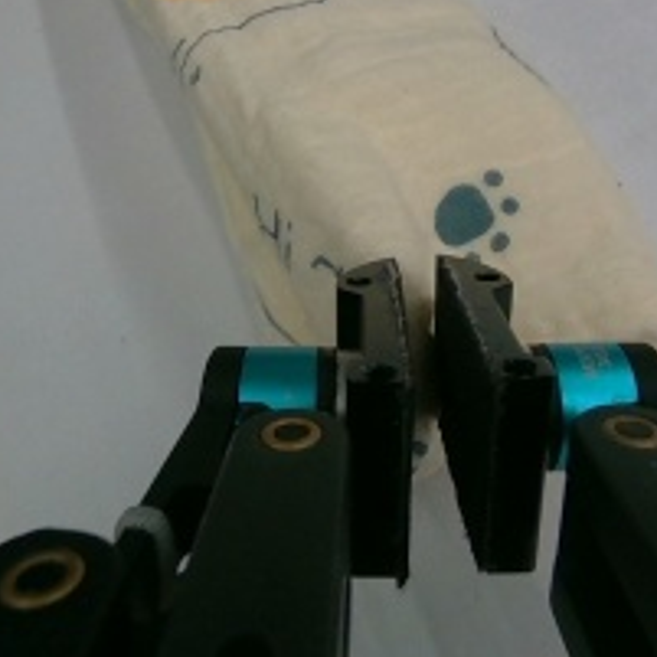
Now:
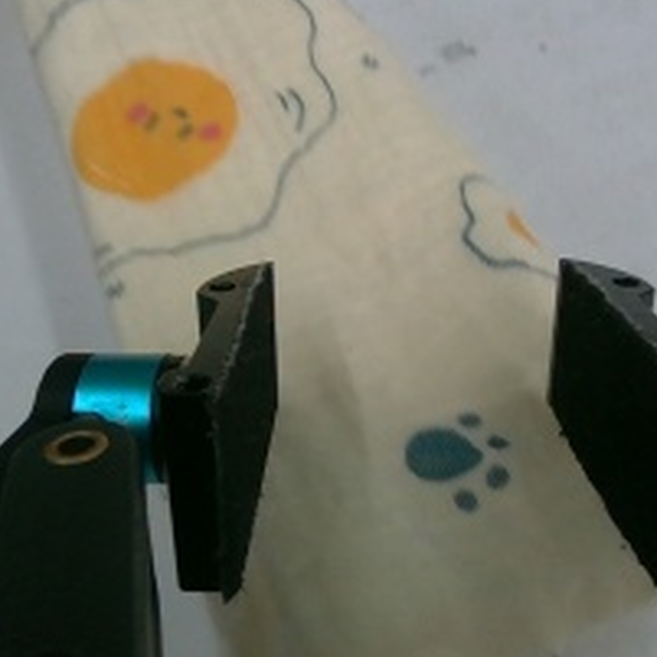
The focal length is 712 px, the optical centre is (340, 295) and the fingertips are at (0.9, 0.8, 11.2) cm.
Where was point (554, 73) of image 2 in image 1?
out of view
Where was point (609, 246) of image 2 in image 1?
[610, 116]
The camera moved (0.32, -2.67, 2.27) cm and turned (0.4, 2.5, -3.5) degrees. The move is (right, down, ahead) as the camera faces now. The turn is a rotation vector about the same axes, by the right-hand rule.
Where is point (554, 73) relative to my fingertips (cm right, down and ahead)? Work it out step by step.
In image 1: out of view, so can't triangulate
Estimated depth ≈ 16.8 cm
Right of the camera = (x - centre x) × depth / focal length = (554 - 340) × 16.8 / 712 = 5.0 cm
Down from the camera = (y - centre y) × depth / focal length = (73 - 295) × 16.8 / 712 = -5.2 cm
From the fingertips = (right, down, depth) - fingertips = (5.0, -5.2, 16.8) - (0.9, 0.8, 11.2) = (4.1, -6.0, 5.6) cm
Between the fingers? no
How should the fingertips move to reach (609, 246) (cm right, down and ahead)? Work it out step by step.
In image 1: (610, 116)
Lens distortion: small
Without the rotation = (610, 116) rotated by (-0.4, -2.5, 3.5) degrees = (585, 140)
Disparity in y = 140 - 246 = -106 px
Pixels from centre = 140 - 295 = -155 px
Depth = (focal length × move down - pixels from centre × move ahead) / disparity = (712 × (-2.67) - (-155) × 2.27) / (-106) = (-1901.04 - (-351.85)) / (-106) = -1549.19 / (-106) = 14.6 cm
Right of the camera = (x - centre x) × depth / focal length = (609 - 340) × 14.6 / 712 = 5.5 cm
Down from the camera = (y - centre y) × depth / focal length = (246 - 295) × 14.6 / 712 = -1.0 cm
From the fingertips = (right, down, depth) - fingertips = (5.5, -1.0, 14.6) - (0.9, 0.8, 11.2) = (4.6, -1.8, 3.4) cm
Between the fingers? no
